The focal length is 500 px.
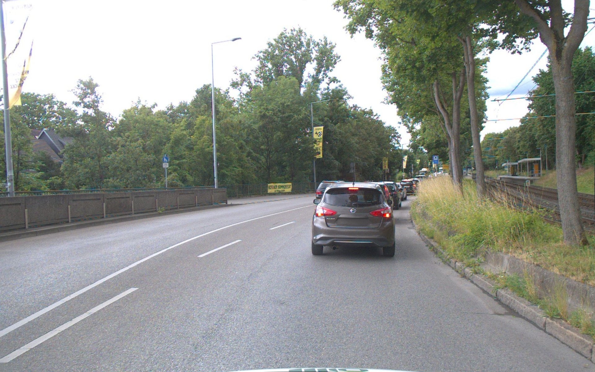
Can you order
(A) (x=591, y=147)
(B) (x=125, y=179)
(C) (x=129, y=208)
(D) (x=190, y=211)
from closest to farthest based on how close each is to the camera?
(C) (x=129, y=208) → (D) (x=190, y=211) → (B) (x=125, y=179) → (A) (x=591, y=147)

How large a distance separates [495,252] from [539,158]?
2974 inches

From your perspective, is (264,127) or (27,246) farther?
(264,127)

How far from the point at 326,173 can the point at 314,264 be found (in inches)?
2192

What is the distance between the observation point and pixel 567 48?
25.5ft

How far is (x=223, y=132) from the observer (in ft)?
168

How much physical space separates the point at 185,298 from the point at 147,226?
429 inches

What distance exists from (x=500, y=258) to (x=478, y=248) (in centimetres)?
94

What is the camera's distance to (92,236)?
1411 cm

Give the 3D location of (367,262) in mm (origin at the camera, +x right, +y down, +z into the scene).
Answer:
(1257, 1469, 9677)

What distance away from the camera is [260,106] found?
65.9 m

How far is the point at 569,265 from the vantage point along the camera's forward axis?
252 inches

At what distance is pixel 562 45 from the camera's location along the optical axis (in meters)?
7.85

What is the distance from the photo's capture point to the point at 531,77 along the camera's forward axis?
182ft

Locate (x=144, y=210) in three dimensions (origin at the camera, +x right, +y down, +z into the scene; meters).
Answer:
(-6.78, 1.12, 21.53)

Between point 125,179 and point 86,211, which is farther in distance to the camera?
point 125,179

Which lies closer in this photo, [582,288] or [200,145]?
[582,288]

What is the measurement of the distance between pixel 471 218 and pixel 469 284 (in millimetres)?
2402

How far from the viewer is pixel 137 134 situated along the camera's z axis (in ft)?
126

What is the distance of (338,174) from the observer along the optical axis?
228ft

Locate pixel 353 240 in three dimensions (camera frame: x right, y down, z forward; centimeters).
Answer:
(103, 110, 1005)

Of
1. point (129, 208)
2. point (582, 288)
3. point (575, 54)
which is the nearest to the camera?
point (582, 288)

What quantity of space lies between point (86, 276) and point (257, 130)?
46395 millimetres
